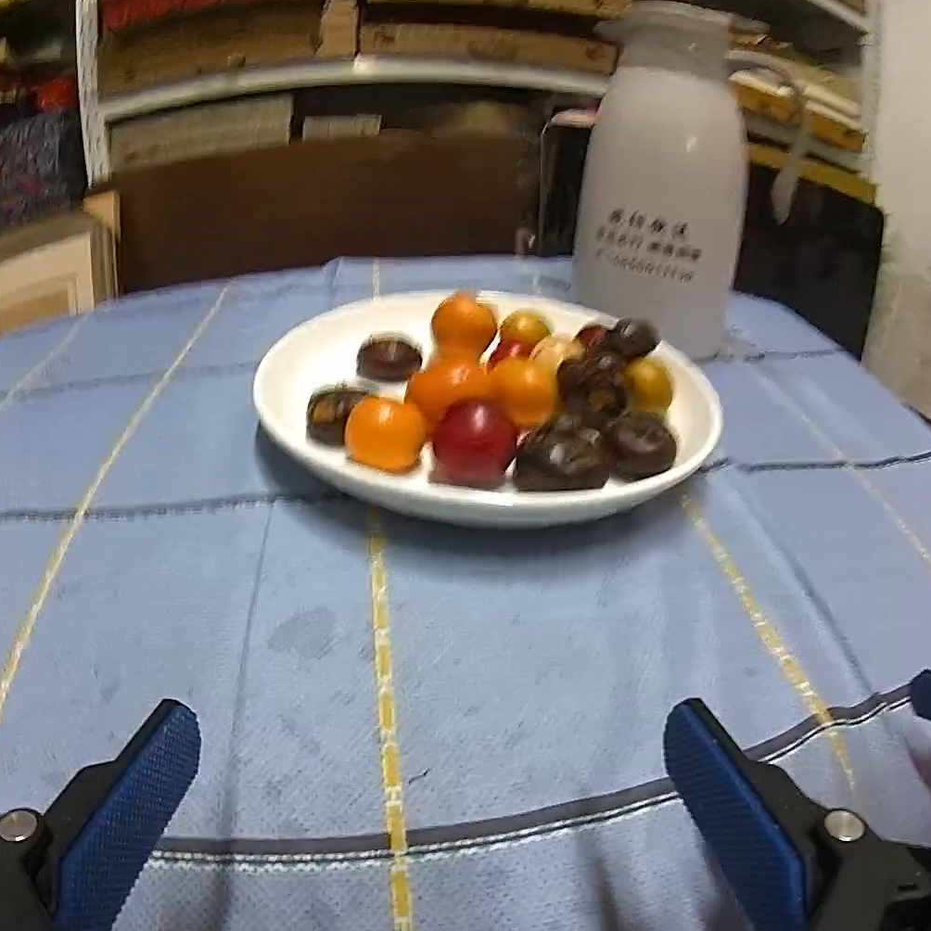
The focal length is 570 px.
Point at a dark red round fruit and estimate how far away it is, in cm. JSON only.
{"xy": [477, 437], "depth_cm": 24.0}
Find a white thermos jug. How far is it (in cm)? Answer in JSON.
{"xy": [662, 202], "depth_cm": 33.5}
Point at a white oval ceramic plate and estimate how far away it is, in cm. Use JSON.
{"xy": [312, 357], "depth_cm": 33.6}
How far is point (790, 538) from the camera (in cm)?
25.1
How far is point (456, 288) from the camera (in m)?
0.51
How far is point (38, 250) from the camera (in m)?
0.86
